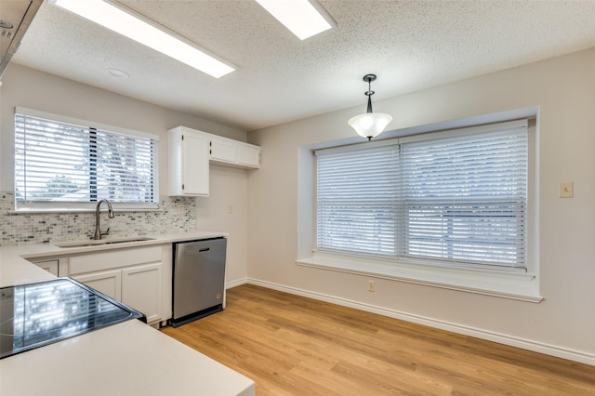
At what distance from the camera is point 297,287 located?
3865 mm

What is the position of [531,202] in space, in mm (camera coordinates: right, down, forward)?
(2183, 39, 2611)

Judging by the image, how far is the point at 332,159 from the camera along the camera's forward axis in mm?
3947

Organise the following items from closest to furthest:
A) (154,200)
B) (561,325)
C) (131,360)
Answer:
(131,360) → (561,325) → (154,200)

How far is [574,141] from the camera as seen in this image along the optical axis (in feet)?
7.27

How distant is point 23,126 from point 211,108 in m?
1.74

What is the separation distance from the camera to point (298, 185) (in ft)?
12.9

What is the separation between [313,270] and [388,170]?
1607 millimetres

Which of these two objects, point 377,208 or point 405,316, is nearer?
point 405,316

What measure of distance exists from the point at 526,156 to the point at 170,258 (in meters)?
3.60

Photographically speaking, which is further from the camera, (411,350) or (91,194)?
(91,194)

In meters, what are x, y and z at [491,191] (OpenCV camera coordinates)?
(1.93, -0.06, 2.79)

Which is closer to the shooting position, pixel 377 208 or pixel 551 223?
pixel 551 223

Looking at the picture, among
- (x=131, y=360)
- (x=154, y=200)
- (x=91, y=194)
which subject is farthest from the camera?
(x=154, y=200)

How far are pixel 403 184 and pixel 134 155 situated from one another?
312 cm

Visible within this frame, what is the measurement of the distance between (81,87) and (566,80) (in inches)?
170

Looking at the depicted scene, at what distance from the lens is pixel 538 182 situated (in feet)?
7.72

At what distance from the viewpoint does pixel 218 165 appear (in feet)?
13.3

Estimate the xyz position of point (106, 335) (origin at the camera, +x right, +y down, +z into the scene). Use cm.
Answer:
(-51, 37, 75)

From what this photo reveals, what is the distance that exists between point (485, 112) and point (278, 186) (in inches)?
103

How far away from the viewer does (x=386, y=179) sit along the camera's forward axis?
11.4 feet

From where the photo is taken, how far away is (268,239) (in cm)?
422

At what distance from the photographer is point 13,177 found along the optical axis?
7.68ft
